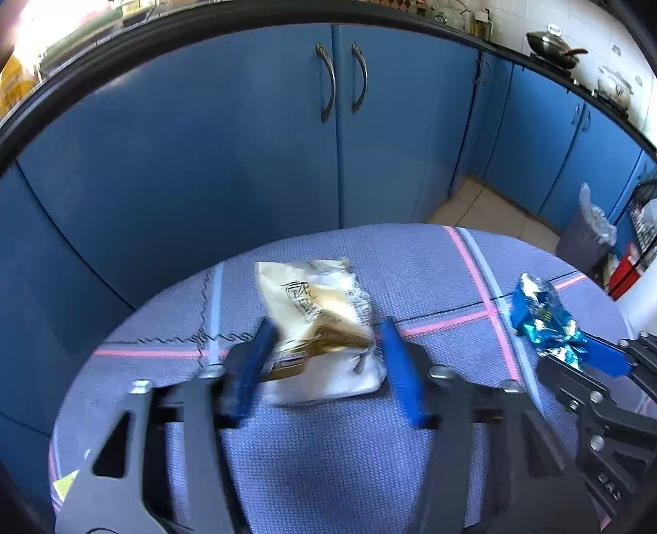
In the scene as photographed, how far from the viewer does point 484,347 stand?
0.382 feet

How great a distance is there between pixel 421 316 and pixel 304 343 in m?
0.072

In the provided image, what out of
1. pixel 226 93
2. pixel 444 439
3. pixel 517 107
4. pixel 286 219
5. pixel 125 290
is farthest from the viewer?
pixel 517 107

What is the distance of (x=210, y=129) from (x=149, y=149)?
0.066 m

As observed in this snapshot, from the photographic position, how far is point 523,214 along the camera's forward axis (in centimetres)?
106.4

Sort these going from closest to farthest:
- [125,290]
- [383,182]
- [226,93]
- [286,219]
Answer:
1. [226,93]
2. [125,290]
3. [286,219]
4. [383,182]

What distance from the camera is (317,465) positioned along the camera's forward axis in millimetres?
88

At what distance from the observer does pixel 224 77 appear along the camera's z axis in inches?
7.10

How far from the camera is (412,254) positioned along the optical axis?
6.14 inches

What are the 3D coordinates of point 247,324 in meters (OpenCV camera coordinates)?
(-0.044, 0.033, 0.132)

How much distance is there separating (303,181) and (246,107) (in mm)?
150

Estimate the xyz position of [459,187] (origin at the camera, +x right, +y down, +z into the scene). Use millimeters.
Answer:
(677, -389, 1136)

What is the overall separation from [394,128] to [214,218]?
0.383 m

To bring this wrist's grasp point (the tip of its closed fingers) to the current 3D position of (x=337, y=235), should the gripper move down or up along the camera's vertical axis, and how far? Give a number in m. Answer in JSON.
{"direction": "up", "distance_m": 0.054}

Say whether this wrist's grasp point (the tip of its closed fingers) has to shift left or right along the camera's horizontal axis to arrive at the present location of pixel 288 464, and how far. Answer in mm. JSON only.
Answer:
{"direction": "left", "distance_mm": 18}

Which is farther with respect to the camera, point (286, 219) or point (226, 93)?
point (286, 219)

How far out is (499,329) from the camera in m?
0.121

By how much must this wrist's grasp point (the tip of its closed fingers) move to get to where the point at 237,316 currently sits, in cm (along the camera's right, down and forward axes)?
(-5.1, -0.5, 0.4)

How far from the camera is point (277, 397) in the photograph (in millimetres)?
99

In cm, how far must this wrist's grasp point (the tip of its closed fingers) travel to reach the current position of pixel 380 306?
3.2

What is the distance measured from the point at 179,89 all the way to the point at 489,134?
1355 mm

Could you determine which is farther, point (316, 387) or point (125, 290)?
point (125, 290)

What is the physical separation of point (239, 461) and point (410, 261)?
149mm

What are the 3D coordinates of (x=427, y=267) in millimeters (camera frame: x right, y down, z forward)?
(62, 2, 150)

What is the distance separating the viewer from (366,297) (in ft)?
0.413

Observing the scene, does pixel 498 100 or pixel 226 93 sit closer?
pixel 226 93

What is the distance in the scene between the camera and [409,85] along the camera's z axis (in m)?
0.389
